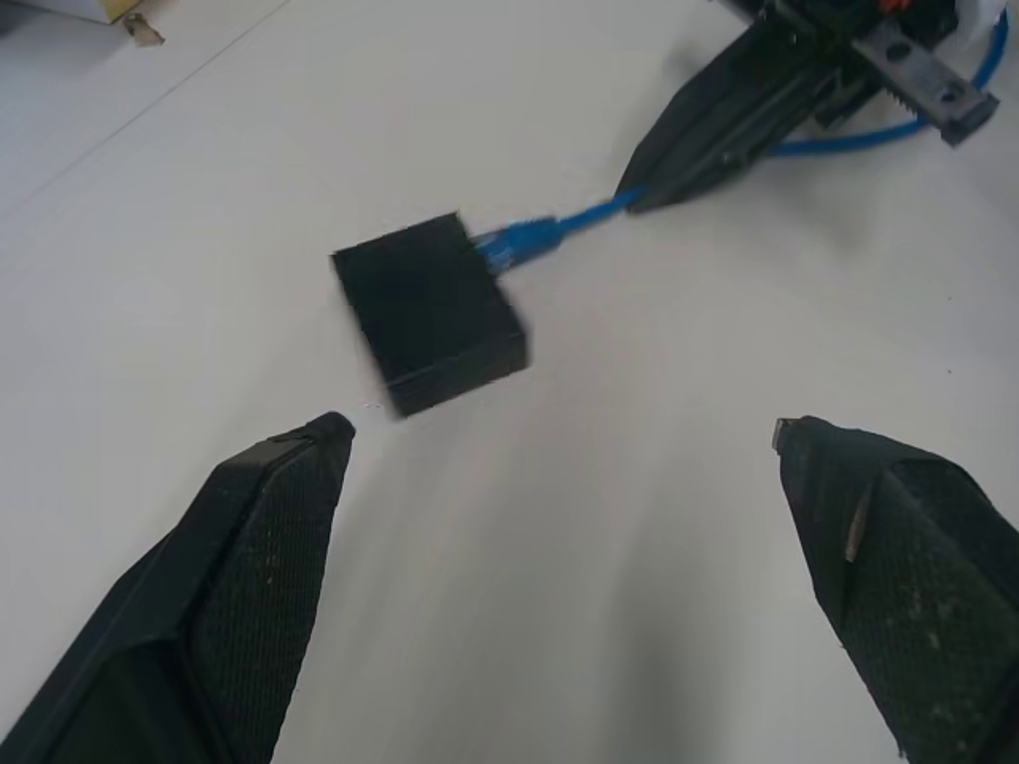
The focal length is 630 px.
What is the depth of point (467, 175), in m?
0.234
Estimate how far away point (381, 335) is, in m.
0.180
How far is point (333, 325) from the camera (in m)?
0.204
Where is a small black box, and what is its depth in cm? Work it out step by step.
Position in the image: (443, 333)
Endpoints: (366, 338), (494, 281)
Size in pixels = sqrt((494 - 366)^2 + (338 - 281)^2) = 140 px
Physical size: about 4.1 cm
Distance from the camera = focal length * physical size / size in pixels = 630 * 4.1 / 140 = 18.4 cm
